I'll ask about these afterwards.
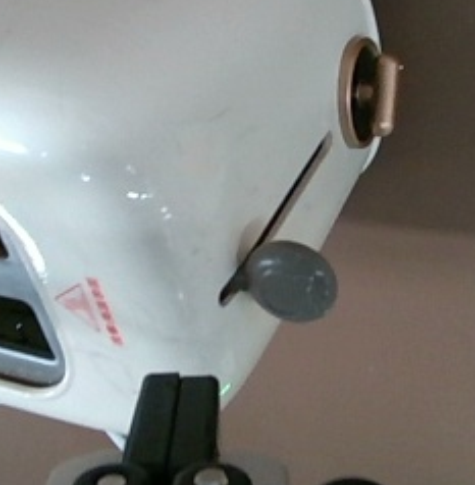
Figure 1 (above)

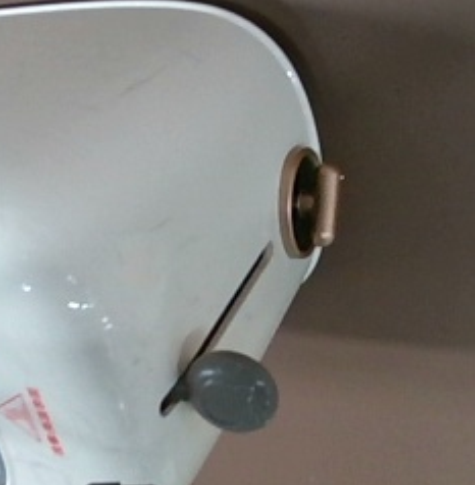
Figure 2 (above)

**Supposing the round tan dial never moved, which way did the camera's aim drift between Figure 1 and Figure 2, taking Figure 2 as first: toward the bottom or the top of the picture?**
the bottom

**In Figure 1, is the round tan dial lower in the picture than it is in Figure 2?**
no

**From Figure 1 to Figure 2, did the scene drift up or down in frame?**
down

